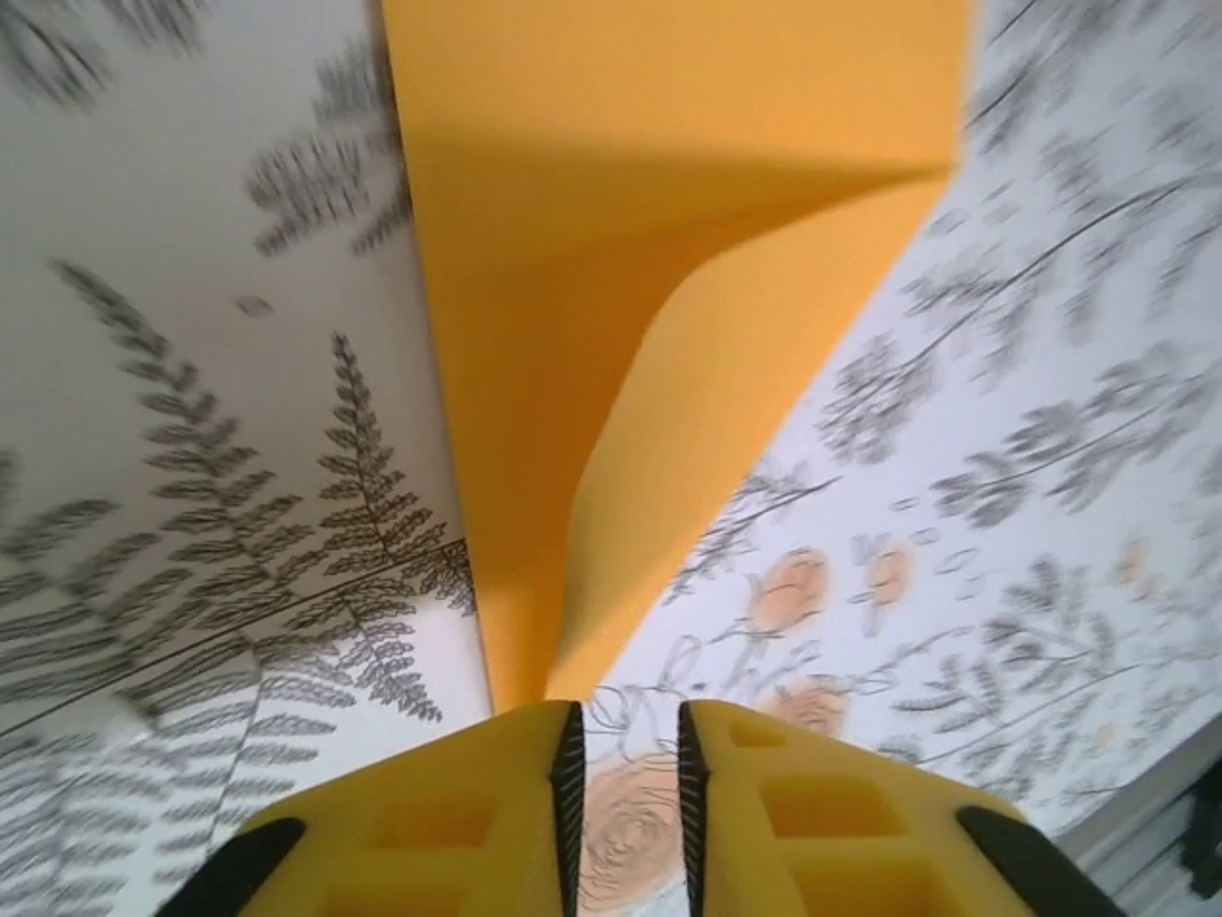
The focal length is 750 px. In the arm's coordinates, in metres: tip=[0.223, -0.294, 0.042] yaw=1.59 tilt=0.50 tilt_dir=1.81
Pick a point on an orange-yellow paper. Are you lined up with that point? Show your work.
Orange-yellow paper: at (669, 191)
Going straight down, the gripper lands at: (545, 625)
Offset right in the image ≈ 0.022 m
Offset up in the image ≈ 0.064 m
Image right, in the arm's axes = (cos(yaw), sin(yaw)) = (cos(1.59), sin(1.59)) = (-0.019, 1.000)
Image up, in the arm's axes = (-sin(yaw), cos(yaw)) = (-1.000, -0.019)
Move = offset right × image right + offset up × image up = 0.022 × (-0.019, 1.000) + 0.064 × (-1.000, -0.019) = (-0.064, 0.021) m
Target = tip + move = (0.223, -0.294) + (-0.064, 0.021) = (0.159, -0.273) m
Length of the move = √((-0.064)² + 0.021²) = 0.067 m
Lined up (within 0.02 m)? 0.067 ≥ 0.02, so no
